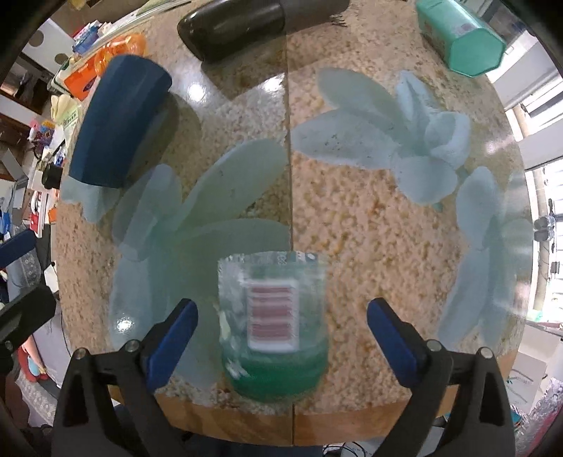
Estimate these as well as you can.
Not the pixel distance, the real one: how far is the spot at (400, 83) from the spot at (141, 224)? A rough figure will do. about 283 millimetres
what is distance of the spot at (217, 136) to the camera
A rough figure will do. about 158 millimetres
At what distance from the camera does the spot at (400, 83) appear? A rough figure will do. about 150 millimetres
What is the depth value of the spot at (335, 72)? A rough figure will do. about 154 millimetres
